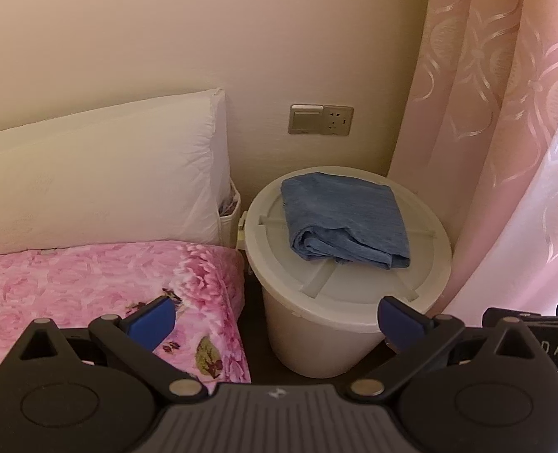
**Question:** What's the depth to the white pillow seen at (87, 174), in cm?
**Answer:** I'd say 58.7 cm.

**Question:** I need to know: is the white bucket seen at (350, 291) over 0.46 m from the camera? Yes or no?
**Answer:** Yes

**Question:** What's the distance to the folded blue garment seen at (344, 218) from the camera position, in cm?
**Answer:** 64.5 cm.

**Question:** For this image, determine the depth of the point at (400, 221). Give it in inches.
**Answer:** Roughly 26.8 in.

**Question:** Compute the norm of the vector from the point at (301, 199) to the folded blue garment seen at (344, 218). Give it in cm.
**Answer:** Looks like 11.1 cm.

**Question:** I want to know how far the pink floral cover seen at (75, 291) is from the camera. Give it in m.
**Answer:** Around 0.586 m.

